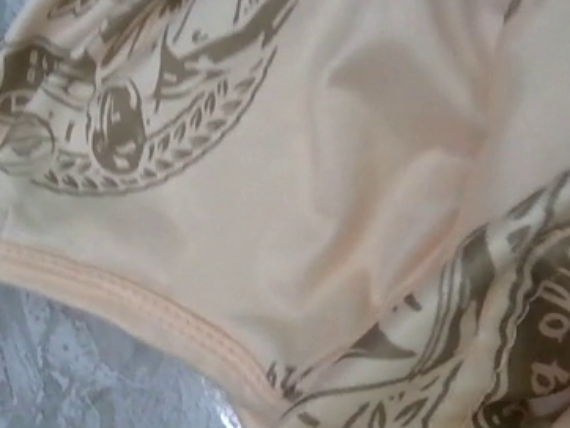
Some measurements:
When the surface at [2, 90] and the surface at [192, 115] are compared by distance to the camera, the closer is the surface at [192, 115].
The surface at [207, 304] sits 151 millimetres from the camera.
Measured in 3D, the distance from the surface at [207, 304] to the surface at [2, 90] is 96 millimetres.
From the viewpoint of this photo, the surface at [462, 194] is 132 millimetres away.
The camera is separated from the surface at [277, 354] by 142 millimetres.
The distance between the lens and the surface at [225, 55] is 159 millimetres.
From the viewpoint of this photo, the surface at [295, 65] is 151 millimetres away.
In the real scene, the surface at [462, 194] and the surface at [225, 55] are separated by 69 millimetres, point to point.
